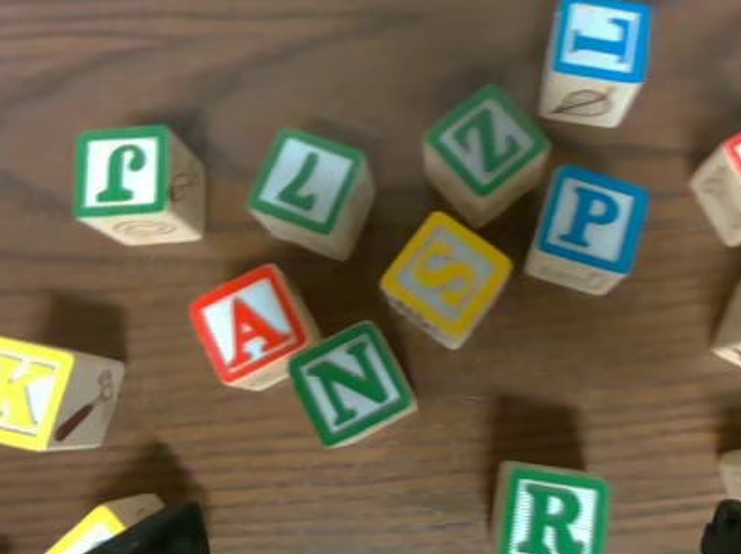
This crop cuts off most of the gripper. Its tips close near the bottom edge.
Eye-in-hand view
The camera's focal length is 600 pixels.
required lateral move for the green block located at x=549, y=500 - right
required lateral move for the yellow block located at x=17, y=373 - left
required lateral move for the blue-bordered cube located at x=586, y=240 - right
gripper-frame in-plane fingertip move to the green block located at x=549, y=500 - right: 0.030 m / down: 0.049 m
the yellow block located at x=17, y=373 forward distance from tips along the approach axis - 0.083 m
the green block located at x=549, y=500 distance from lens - 0.173 m
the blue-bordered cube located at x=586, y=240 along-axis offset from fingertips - 0.108 m
